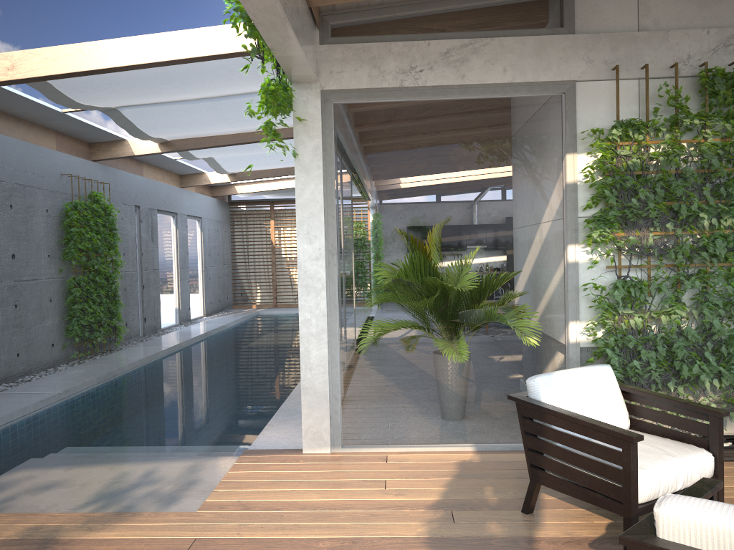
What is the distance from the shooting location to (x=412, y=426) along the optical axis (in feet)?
15.4

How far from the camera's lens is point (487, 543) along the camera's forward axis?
3169 mm

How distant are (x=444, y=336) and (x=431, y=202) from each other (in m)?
0.99

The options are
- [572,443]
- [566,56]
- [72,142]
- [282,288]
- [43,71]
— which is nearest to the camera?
[572,443]

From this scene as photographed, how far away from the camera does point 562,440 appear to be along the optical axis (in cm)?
327

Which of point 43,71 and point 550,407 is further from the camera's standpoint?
point 43,71

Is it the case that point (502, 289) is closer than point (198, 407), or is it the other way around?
point (502, 289)

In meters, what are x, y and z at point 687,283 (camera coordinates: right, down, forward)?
(2.16, 0.06, 4.29)

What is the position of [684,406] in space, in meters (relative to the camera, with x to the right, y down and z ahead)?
(1.72, 0.71, 3.45)

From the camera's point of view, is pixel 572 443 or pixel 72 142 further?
pixel 72 142

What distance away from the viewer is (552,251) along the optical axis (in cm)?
461

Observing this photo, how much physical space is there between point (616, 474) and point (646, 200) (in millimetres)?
2151

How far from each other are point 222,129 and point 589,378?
7376 millimetres

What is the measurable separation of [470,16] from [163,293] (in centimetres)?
1022

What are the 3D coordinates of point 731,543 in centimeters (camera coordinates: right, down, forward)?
(94, 70, 164)

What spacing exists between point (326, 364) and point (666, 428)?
7.44ft

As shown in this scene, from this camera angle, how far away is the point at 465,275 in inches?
183

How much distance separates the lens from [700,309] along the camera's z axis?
438 centimetres

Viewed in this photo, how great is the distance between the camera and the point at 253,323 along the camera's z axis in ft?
48.6

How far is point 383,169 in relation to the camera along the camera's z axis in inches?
183

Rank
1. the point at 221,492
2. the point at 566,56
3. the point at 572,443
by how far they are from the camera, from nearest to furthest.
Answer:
the point at 572,443, the point at 221,492, the point at 566,56

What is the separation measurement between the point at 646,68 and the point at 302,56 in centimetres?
237

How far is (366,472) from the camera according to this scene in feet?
13.9
